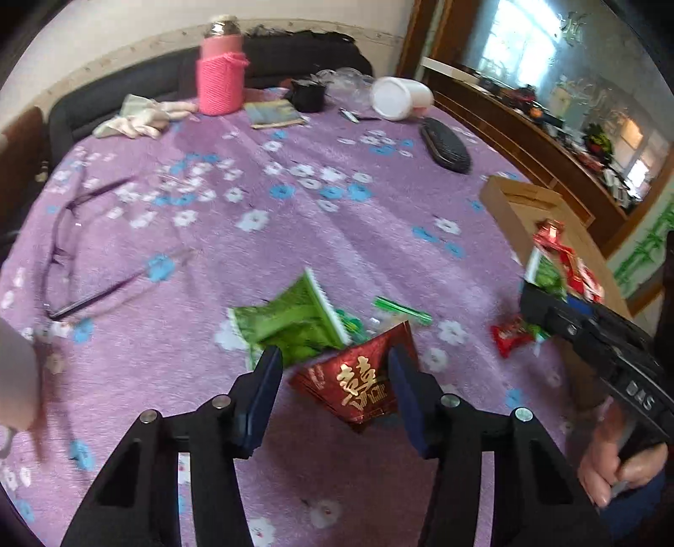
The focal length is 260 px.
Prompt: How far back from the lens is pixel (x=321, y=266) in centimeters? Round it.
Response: 19 cm

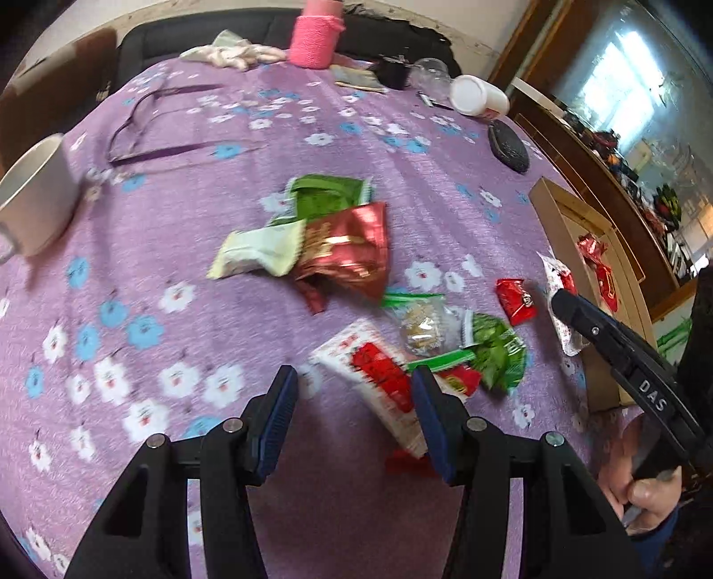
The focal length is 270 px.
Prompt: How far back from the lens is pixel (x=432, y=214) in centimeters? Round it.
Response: 21 cm

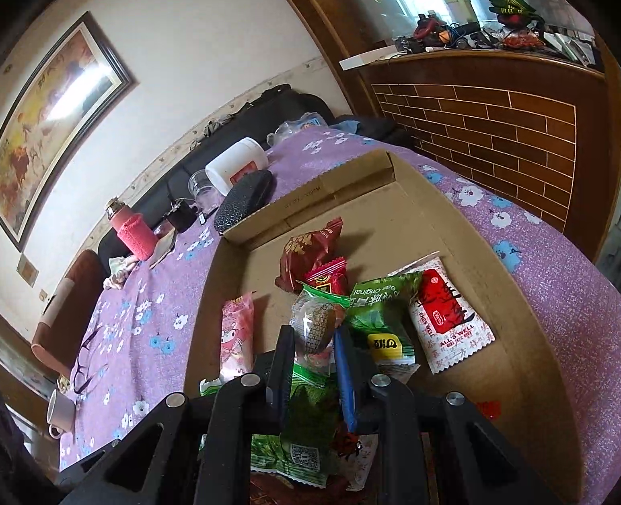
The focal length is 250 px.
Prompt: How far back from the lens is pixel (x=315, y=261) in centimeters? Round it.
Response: 19 cm

